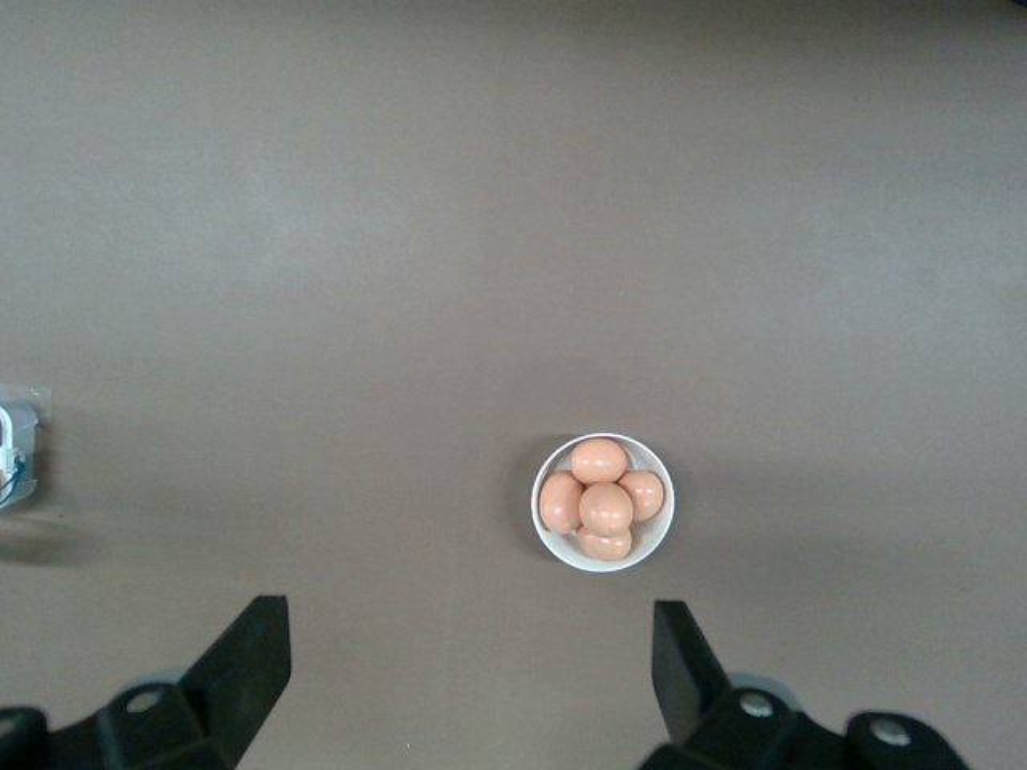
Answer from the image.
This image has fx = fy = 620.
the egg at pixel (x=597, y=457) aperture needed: 1.9 inches
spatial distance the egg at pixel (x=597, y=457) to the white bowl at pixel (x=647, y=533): 3.2 inches
